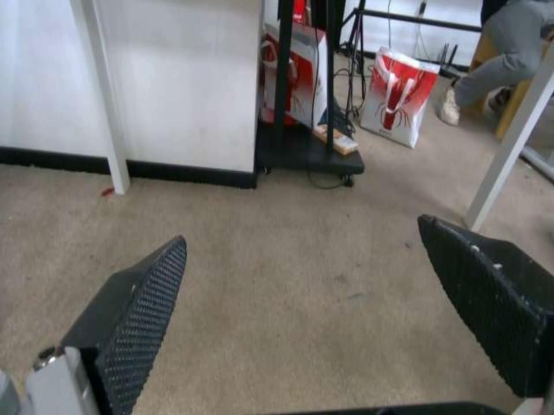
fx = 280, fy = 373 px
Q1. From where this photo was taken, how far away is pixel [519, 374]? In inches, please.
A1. Approximately 2.8 in.

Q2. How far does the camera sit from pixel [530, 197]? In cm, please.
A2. Approximately 123.4 cm.

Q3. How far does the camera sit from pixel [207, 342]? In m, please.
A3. Approximately 0.605 m.

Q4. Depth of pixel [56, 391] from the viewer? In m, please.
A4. Approximately 0.061 m.

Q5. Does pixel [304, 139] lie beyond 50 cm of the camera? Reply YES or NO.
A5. YES.

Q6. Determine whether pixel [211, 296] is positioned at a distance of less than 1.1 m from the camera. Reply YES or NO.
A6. YES.

